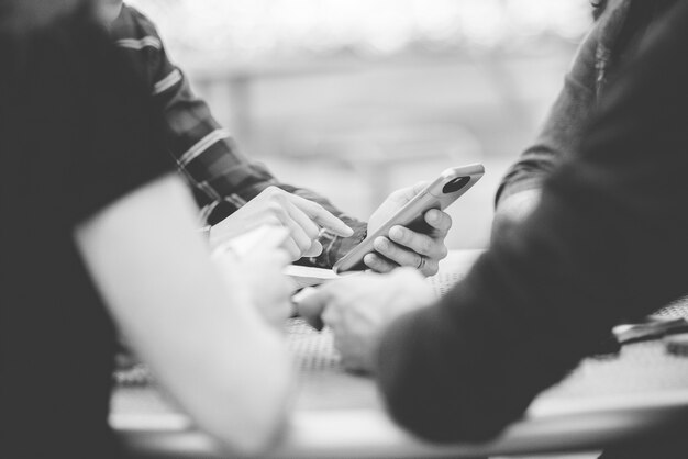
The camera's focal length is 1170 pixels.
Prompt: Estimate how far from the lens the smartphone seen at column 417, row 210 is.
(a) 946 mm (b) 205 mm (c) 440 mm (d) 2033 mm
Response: a

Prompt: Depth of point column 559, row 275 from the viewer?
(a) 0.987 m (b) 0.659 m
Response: b

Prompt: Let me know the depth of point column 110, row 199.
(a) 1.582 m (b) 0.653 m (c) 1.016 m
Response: b

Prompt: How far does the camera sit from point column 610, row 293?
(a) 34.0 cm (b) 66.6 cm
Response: b

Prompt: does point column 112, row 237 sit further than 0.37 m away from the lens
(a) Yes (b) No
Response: a

